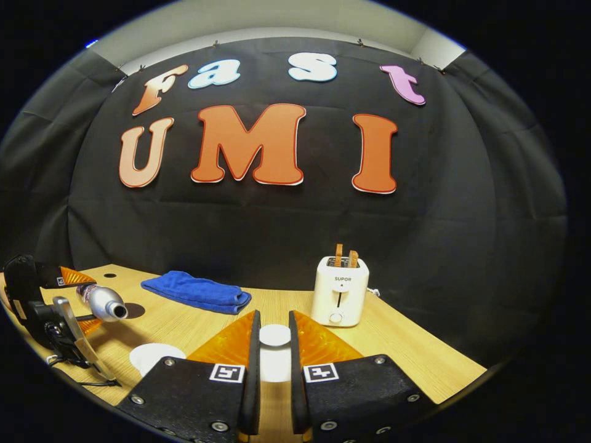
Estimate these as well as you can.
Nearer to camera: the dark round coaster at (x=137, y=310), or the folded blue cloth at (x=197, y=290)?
the dark round coaster

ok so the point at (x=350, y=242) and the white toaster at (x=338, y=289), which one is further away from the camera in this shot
the point at (x=350, y=242)

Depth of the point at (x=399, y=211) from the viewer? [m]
about 0.553 metres

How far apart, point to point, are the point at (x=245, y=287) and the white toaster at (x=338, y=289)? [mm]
about 358 millimetres

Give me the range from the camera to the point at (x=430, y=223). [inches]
about 21.3 inches

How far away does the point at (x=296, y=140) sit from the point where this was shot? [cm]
about 54.9 centimetres

